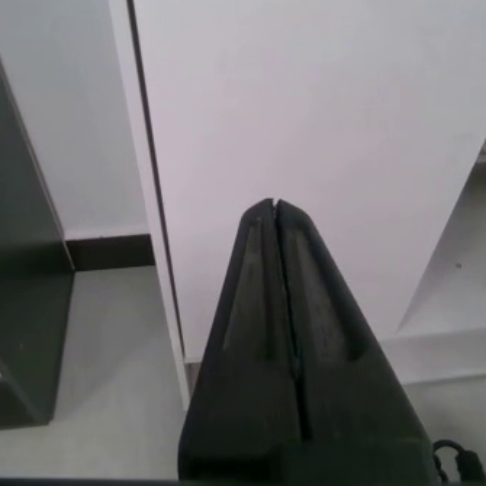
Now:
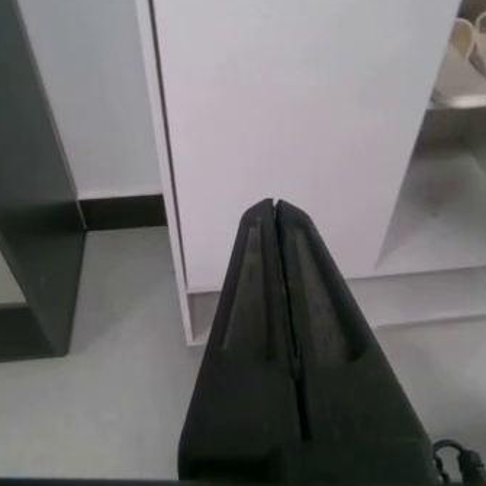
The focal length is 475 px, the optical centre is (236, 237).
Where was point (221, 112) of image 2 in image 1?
[225, 183]
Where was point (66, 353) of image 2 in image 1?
[49, 419]
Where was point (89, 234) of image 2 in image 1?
[77, 275]
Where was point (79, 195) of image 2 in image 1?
[65, 234]
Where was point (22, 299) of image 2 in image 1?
out of view
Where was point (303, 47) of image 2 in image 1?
[328, 111]
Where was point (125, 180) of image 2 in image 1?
[116, 219]
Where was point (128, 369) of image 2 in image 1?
[118, 438]
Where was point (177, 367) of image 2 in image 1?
[173, 436]
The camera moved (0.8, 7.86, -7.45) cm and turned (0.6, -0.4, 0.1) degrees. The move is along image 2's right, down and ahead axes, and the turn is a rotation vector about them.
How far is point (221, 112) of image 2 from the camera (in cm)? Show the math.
In image 1: (225, 183)
Lens distortion: small
Corrected for the turn = (225, 183) rotated by (-0.6, 0.4, -0.1) degrees = (228, 188)
Parallax in y = 188 − 112 = 76 px
Pixels from centre = 188 − 237 = -49 px
Depth = (focal length × move down − pixels from centre × move ahead) / parallax = (475 × 7.86 − (-49) × (-7.45)) / 76 = (3733.5 − 365.05) / 76 = 3368.45 / 76 = 44.3 cm
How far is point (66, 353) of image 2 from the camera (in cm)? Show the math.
In image 1: (49, 419)
Lens distortion: small
Corrected for the turn = (49, 419) rotated by (-0.6, 0.4, -0.1) degrees = (52, 425)
Parallax in y = 425 − 353 = 72 px
Pixels from centre = 425 − 237 = 188 px
Depth = (focal length × move down − pixels from centre × move ahead) / parallax = (475 × 7.86 − 188 × (-7.45)) / 72 = (3733.5 − (-1400.6)) / 72 = 5134.1 / 72 = 71.3 cm
